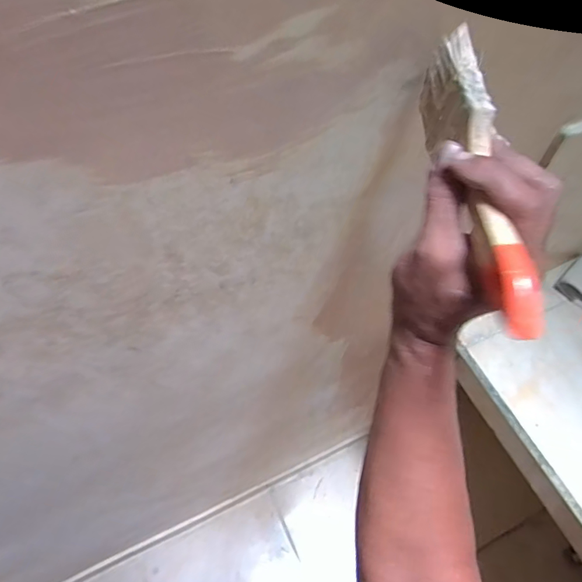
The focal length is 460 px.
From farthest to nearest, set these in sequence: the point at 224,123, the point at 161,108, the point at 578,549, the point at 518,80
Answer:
the point at 578,549, the point at 518,80, the point at 224,123, the point at 161,108

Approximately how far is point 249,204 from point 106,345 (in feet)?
0.62

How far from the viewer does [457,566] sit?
13.45 inches

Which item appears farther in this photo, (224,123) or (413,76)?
(413,76)

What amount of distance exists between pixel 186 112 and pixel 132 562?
1314 millimetres

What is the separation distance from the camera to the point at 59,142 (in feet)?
0.84

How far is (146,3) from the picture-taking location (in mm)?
221

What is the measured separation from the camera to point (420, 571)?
13.31 inches

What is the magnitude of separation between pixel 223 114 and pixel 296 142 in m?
0.07

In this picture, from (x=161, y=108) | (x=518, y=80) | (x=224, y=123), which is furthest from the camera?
(x=518, y=80)

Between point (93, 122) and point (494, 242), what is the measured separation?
227 mm

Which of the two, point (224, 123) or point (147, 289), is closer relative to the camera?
point (224, 123)

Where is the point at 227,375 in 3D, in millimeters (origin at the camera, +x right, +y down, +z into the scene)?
(-83, 112, 610)

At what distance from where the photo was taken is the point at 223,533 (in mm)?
1273

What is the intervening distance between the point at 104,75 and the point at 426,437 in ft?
0.99

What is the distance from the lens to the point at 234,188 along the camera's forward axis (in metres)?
0.35

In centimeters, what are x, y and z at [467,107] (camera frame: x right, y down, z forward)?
(10.4, -10.8, 27.1)

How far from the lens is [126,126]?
0.878 ft

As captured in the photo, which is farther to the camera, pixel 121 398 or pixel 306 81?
pixel 121 398

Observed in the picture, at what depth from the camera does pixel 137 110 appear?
262 millimetres

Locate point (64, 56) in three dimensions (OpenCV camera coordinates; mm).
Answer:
(-109, -112, 222)

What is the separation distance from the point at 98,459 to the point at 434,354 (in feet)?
1.64

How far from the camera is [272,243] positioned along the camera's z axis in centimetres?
42.2
